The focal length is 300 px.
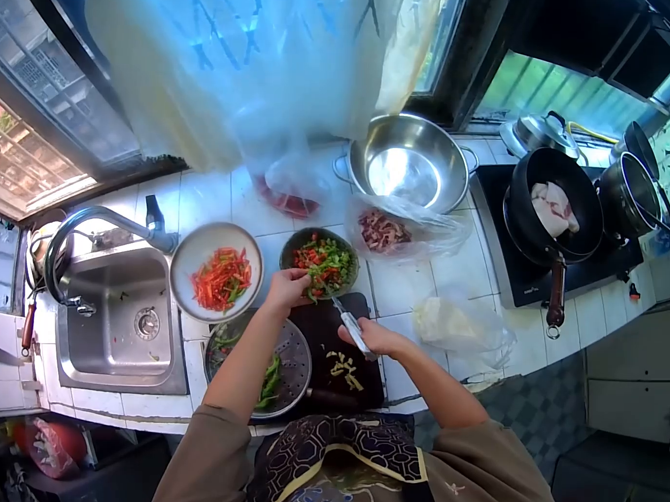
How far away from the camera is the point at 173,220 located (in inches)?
28.25

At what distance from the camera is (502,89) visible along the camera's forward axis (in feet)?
2.442

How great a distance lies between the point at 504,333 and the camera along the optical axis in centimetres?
42.2

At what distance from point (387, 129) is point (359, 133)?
0.218 ft

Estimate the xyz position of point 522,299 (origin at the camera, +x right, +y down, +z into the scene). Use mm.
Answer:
(432, 106, 585)

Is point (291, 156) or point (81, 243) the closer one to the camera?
point (291, 156)

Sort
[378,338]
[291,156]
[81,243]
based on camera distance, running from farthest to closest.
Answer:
[81,243]
[291,156]
[378,338]

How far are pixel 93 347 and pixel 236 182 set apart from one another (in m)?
0.753

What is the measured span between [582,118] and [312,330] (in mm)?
1242

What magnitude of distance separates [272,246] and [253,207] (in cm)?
11.4

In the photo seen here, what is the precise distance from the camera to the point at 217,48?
38.2 centimetres

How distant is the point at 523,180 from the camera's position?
542mm

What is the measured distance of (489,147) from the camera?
0.798 meters

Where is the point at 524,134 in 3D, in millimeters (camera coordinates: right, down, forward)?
(574, -353, 721)

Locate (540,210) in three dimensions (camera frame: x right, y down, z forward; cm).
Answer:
(48.8, -10.0, 58.3)

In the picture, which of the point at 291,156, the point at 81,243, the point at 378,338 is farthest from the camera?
the point at 81,243

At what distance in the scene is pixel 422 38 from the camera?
44.2 cm

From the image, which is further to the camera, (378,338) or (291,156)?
(291,156)

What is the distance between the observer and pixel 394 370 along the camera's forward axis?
0.638 meters

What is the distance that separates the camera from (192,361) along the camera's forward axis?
61.0cm

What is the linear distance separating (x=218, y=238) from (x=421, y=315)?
1.581ft

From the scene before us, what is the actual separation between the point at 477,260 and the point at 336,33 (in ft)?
1.925
